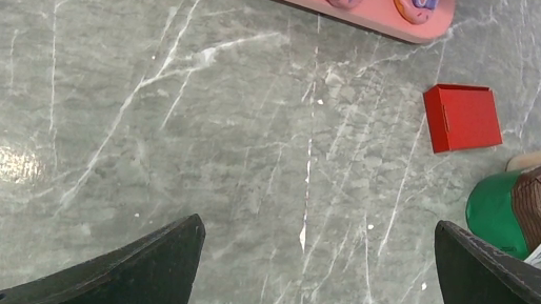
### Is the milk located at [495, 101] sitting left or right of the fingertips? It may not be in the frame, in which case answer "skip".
skip

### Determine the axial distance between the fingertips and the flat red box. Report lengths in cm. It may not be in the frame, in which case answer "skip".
32.4 centimeters

